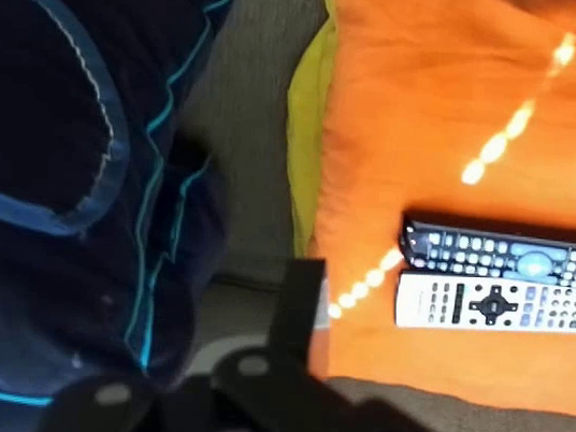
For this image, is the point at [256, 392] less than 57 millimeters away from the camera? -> Nope
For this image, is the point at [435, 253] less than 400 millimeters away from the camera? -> Nope
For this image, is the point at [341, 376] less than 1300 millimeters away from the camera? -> Yep
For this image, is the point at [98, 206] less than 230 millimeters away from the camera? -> Nope
